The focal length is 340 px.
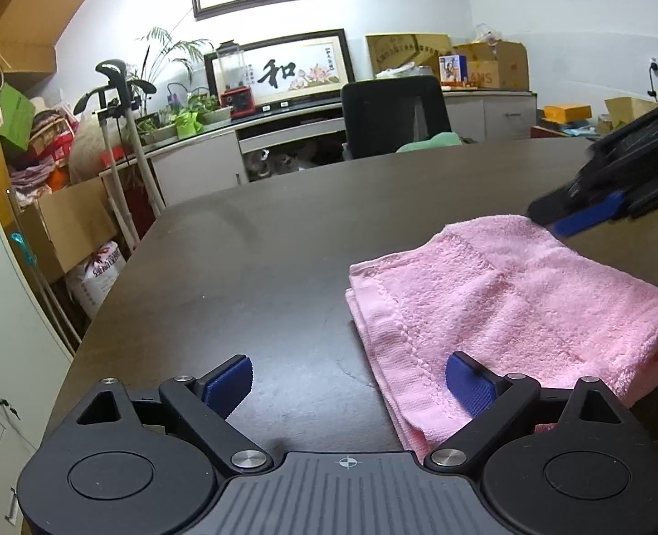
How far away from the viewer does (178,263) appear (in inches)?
13.31

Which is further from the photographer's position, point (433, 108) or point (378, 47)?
point (378, 47)

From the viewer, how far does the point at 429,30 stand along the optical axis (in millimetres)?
1765

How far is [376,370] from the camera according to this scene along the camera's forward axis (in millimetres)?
170

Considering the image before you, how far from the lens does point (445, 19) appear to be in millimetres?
1731

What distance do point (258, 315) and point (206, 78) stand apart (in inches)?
77.55

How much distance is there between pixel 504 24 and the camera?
1.479 metres

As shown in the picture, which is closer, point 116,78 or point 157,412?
point 157,412

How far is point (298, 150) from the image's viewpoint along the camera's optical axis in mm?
1642

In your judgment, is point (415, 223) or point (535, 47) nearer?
point (415, 223)

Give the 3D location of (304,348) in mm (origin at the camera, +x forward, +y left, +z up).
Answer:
(200, 15, -49)

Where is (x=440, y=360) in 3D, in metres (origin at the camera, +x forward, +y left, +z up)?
(0.152, -0.053, -0.045)

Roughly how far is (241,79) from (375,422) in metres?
1.870

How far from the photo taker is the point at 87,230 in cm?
123.4

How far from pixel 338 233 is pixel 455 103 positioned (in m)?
1.528

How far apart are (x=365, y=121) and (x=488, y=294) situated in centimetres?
125.8

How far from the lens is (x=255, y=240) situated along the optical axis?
350 mm

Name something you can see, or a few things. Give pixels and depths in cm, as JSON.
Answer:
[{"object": "bench", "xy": [274, 253], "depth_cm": 31.7}, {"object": "pink towel", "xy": [514, 298], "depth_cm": 17.7}]
